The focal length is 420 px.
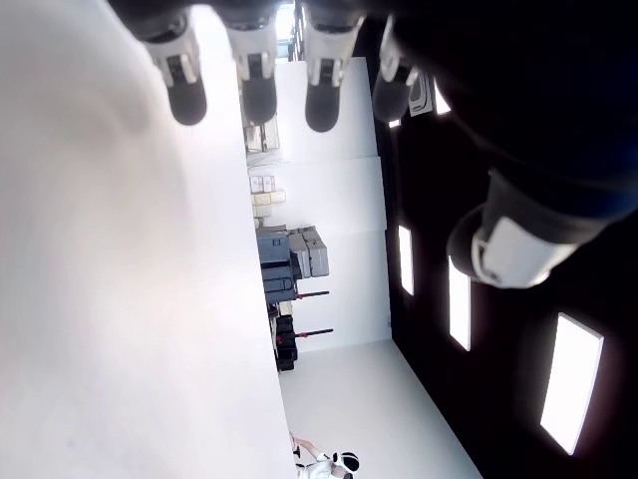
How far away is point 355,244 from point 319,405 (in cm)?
169.5

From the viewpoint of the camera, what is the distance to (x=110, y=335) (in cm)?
8.8

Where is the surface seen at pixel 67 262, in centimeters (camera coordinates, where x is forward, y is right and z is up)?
(7.4, -5.1, -0.3)

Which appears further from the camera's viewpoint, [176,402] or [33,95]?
[176,402]

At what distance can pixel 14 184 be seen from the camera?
5.7cm

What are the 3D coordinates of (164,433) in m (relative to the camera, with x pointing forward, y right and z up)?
(0.108, -0.045, -0.055)

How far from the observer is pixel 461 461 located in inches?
114.09

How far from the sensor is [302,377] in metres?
4.097

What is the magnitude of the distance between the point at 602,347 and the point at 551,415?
23.19 inches

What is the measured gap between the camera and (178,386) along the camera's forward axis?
0.129m

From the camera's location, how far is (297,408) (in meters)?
3.664

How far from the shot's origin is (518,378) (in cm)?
241.5

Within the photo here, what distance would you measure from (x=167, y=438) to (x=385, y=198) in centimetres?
430.2

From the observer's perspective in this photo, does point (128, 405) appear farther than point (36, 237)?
Yes

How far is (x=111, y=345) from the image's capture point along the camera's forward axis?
0.088 metres

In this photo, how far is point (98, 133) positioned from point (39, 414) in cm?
7.0

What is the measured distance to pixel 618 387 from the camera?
4.994ft

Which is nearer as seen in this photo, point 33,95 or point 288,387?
point 33,95

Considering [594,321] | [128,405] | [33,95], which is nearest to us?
[33,95]

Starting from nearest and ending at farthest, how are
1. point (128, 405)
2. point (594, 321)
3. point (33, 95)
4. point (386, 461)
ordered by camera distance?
point (33, 95)
point (128, 405)
point (594, 321)
point (386, 461)

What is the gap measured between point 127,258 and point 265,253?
3575mm

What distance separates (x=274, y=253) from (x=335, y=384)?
4.717 feet

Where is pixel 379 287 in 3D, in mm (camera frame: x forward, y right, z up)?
(4541, 677, -442)
